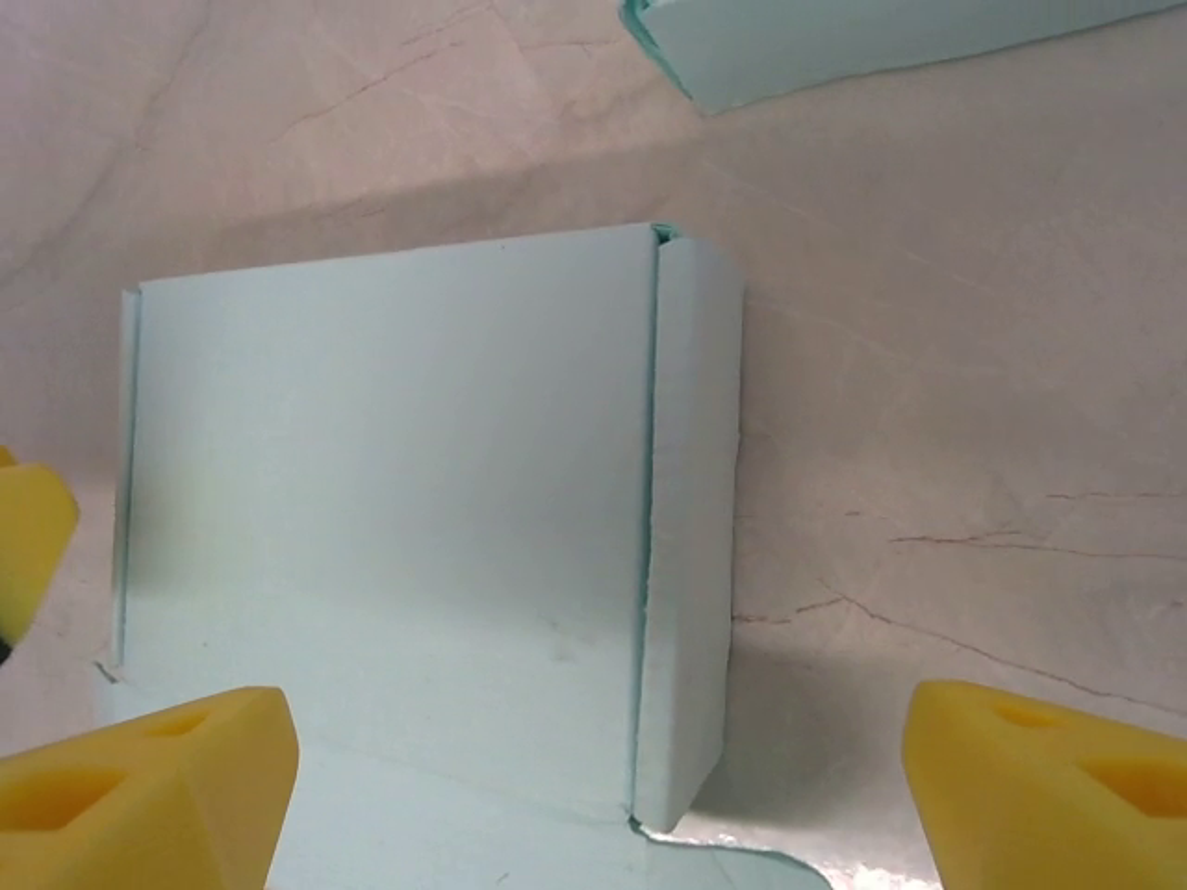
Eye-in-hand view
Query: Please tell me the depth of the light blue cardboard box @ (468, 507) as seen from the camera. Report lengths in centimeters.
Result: 13.9
